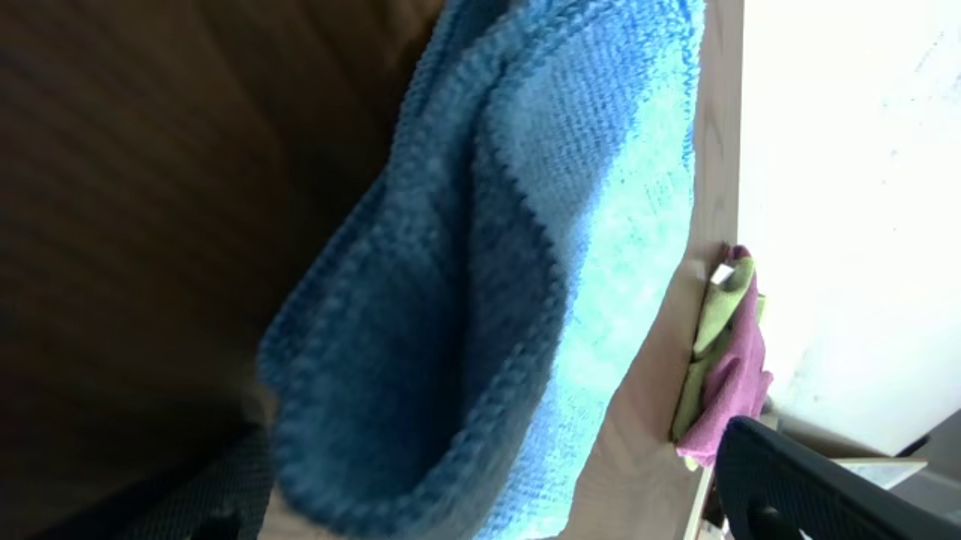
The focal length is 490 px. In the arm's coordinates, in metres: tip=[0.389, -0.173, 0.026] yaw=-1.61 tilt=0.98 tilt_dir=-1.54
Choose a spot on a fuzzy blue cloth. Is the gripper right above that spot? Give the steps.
Fuzzy blue cloth: pixel (458, 330)
Going straight down, the gripper lands at: (345, 377)
Gap right in the picture ~ 0.002 m
Gap up in the picture ~ 0.022 m
Picture right, in the arm's axes = (cos(yaw), sin(yaw)) = (cos(-1.61), sin(-1.61)) = (-0.039, -0.999)
Picture up, in the arm's axes = (-sin(yaw), cos(yaw)) = (0.999, -0.039)
Move = gap right * picture right + gap up * picture up = 0.002 * (-0.039, -0.999) + 0.022 * (0.999, -0.039) = (0.022, -0.003) m
Goal = tip + move = (0.389, -0.173) + (0.022, -0.003) = (0.411, -0.176) m
Length of the move = sqrt(0.022**2 + (-0.003)**2) = 0.022 m
Lined up (within 0.02 m)? 0.022 >= 0.02, so no
